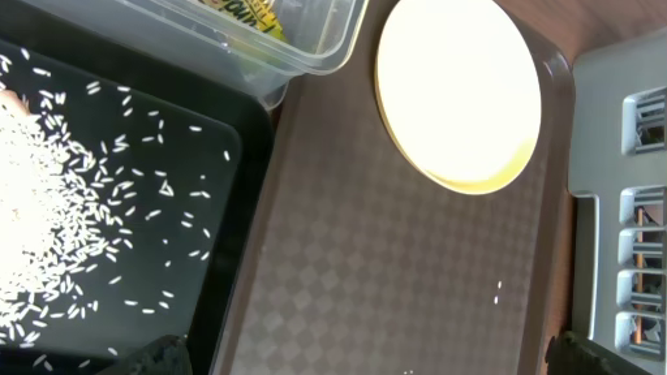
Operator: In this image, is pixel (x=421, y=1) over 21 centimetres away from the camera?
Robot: yes
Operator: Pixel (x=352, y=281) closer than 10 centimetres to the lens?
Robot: no
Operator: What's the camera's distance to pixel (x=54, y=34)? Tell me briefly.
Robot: Pixel (x=54, y=34) appears at a camera distance of 24.4 centimetres.
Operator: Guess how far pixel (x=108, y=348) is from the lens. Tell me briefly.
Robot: In camera coordinates, pixel (x=108, y=348) has a depth of 25.2 centimetres.
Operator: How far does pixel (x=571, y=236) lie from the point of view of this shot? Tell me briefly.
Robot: The estimated depth of pixel (x=571, y=236) from the camera is 43.6 centimetres.
